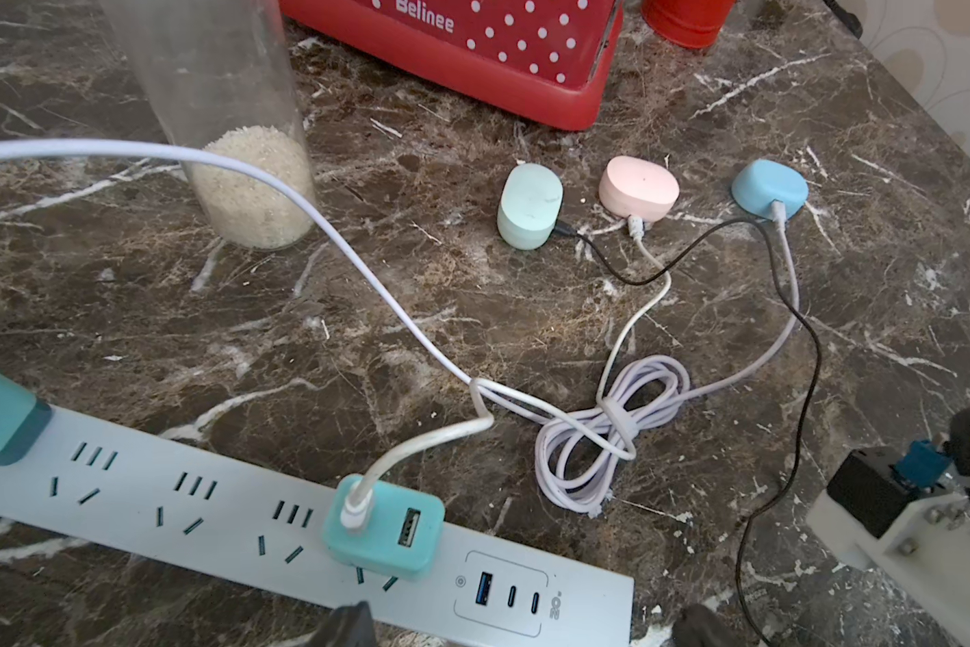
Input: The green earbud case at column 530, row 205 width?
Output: 40 millimeters
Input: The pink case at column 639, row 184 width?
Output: 42 millimeters
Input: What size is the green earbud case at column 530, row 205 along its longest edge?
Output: 59 millimeters
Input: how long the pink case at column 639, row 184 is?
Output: 60 millimeters
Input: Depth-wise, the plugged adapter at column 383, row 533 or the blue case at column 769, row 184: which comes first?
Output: the plugged adapter
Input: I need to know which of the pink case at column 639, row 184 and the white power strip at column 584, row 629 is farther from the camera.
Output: the pink case
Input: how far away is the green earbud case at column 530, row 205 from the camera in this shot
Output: 310 millimeters
